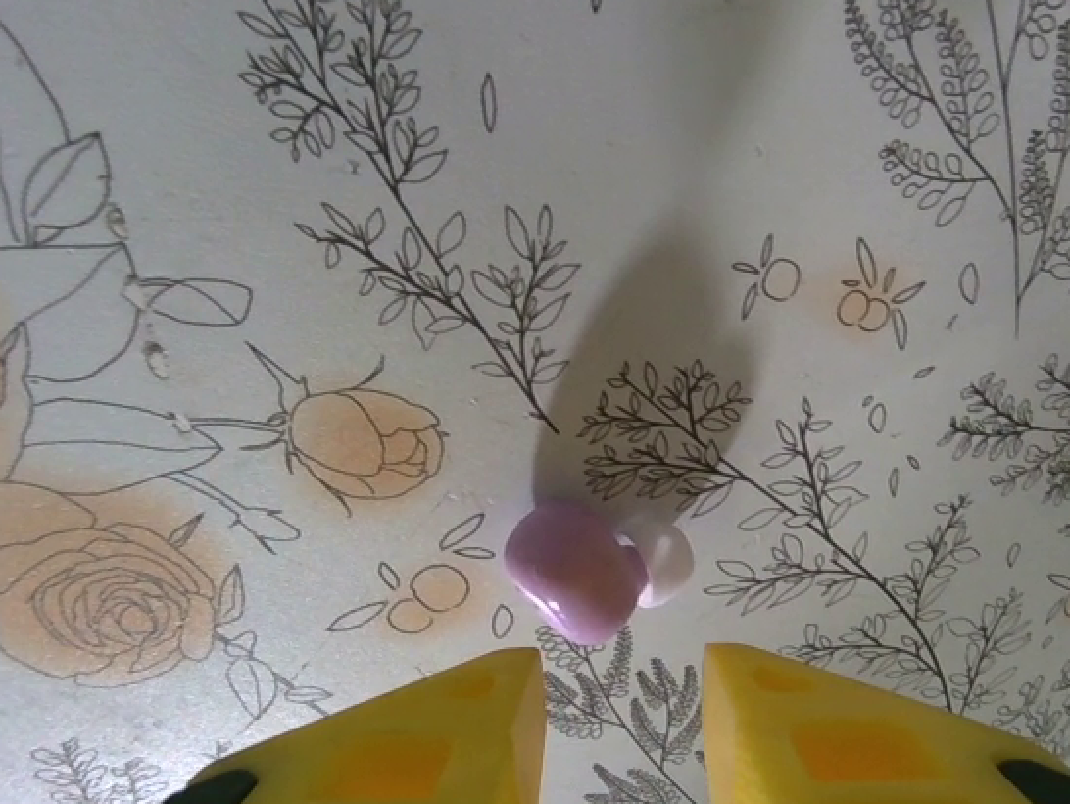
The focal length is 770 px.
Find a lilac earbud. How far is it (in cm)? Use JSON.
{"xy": [584, 581], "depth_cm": 10.0}
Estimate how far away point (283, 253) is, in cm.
8.3
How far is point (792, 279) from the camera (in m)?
0.102
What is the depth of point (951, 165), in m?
0.101
